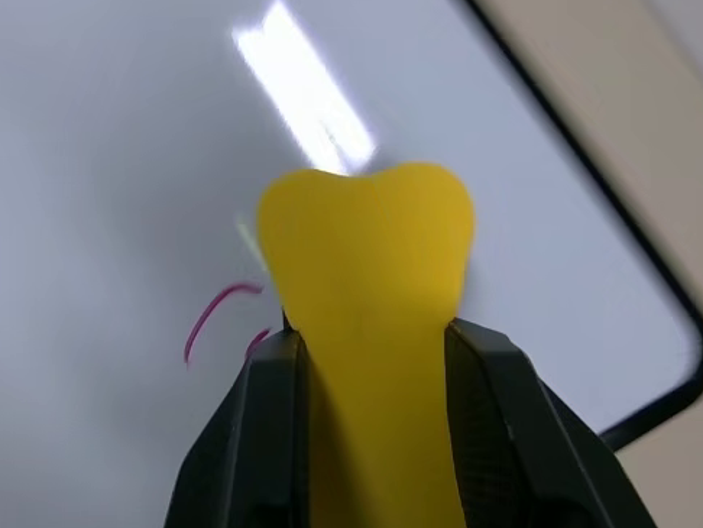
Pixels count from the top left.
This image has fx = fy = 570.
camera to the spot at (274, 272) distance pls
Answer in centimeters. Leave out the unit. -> 9.9
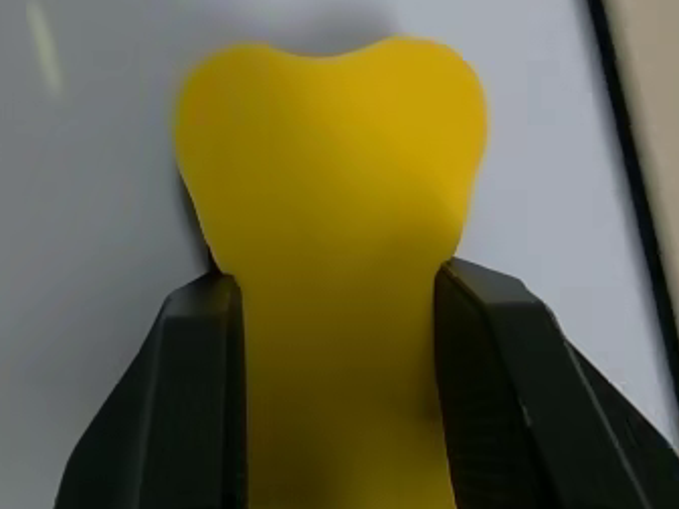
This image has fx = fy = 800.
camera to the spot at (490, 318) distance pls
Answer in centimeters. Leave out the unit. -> 8.0
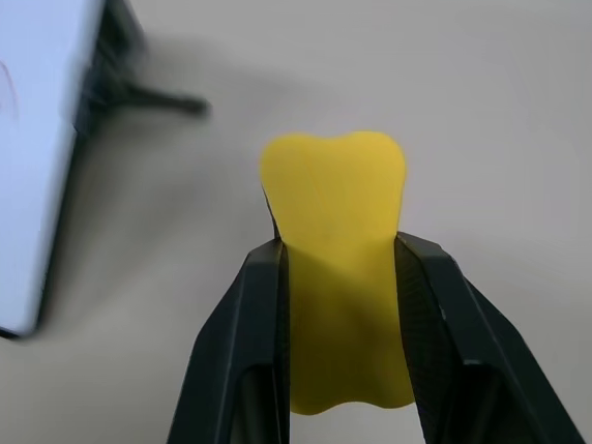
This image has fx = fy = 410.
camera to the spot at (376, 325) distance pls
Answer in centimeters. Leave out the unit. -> 9.4
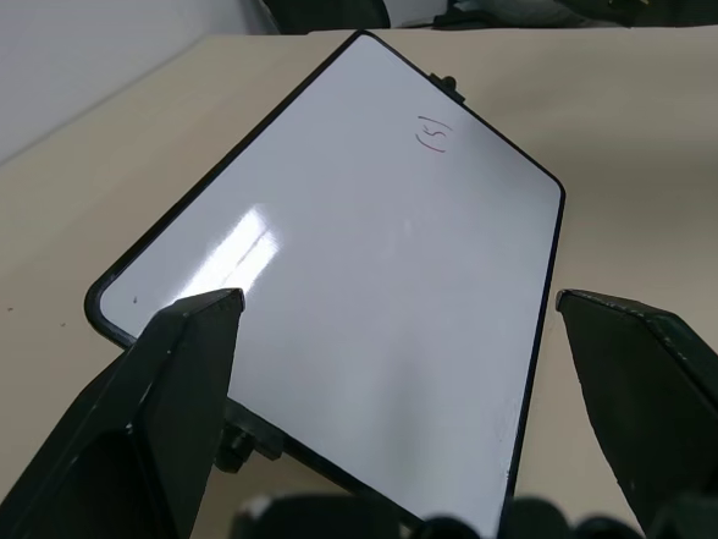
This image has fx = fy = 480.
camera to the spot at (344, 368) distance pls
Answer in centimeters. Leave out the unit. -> 22.6
